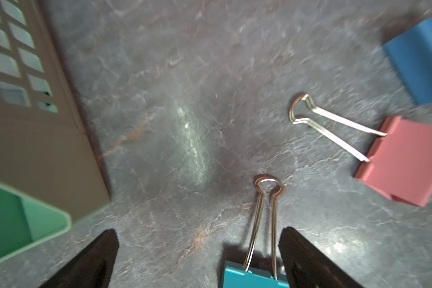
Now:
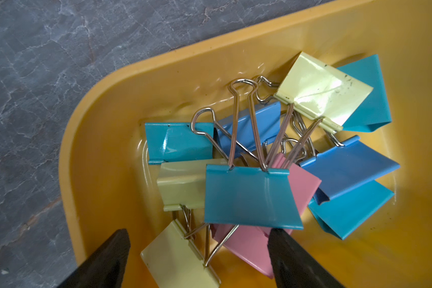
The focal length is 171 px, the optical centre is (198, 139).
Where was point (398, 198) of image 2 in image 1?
out of view
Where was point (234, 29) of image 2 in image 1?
out of view
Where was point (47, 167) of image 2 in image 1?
out of view
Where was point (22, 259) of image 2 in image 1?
out of view
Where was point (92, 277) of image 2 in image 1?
on the gripper
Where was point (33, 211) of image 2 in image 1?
out of view
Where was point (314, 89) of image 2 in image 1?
out of view
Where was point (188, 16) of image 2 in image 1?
out of view
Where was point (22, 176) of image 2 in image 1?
out of view
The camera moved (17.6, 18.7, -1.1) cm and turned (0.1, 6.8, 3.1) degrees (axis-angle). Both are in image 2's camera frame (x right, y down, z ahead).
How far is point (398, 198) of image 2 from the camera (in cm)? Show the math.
Same point in image 1: out of view, so can't triangulate
Depth ≈ 14.8 cm
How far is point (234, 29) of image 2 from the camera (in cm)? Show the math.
Same point in image 1: out of view, so can't triangulate
Depth ≈ 15.6 cm
